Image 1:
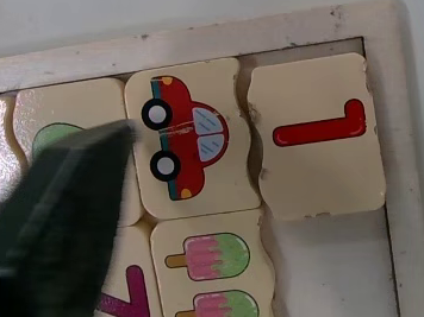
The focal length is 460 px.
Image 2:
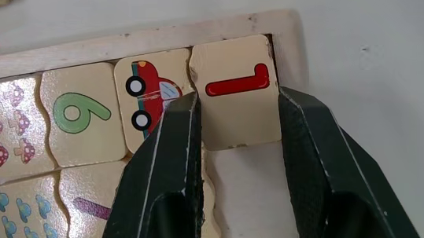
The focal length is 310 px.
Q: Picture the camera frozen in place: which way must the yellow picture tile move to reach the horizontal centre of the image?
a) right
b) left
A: a) right
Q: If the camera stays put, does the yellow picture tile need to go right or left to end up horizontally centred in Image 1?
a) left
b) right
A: a) left
